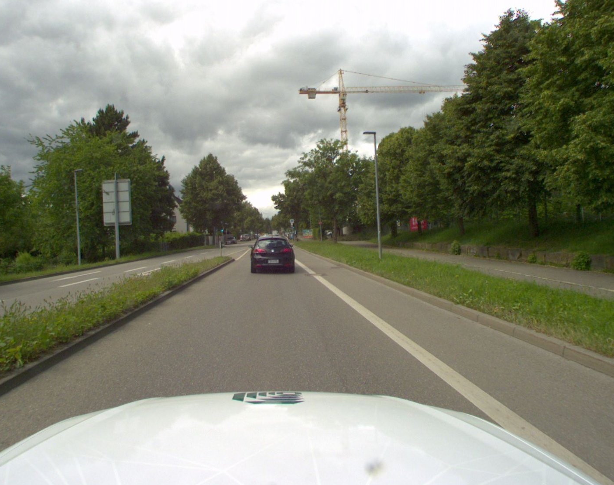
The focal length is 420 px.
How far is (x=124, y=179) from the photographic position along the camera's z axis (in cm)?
3366

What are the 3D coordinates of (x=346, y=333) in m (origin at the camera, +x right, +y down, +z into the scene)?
(0.56, 1.38, 6.71)

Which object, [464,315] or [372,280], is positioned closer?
[464,315]

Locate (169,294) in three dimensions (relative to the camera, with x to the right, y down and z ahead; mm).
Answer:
(-3404, 1248, 10056)

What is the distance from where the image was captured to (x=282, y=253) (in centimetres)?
1579

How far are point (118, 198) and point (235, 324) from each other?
27.9 meters

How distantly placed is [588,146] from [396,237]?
35326 millimetres

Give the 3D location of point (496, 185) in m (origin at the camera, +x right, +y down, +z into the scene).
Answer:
(8.55, -2.61, 20.49)

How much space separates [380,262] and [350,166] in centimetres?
2715

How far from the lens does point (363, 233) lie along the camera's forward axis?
6552 cm

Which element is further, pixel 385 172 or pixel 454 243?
pixel 385 172

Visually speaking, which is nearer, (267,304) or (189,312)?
(189,312)

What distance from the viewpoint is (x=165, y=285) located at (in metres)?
10.7

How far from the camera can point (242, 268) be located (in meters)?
18.9

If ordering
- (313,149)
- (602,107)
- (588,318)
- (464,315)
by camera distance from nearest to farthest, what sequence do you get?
1. (588,318)
2. (464,315)
3. (602,107)
4. (313,149)

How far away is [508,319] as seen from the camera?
7020mm

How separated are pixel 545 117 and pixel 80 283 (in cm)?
1788

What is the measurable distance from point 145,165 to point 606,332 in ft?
118

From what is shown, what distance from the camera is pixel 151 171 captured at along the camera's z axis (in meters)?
35.3

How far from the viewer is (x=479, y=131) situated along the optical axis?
22.0 metres

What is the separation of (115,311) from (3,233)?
49679 millimetres

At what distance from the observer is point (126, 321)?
23.6 feet

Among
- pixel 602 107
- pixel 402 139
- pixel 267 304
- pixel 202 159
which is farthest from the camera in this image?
pixel 202 159
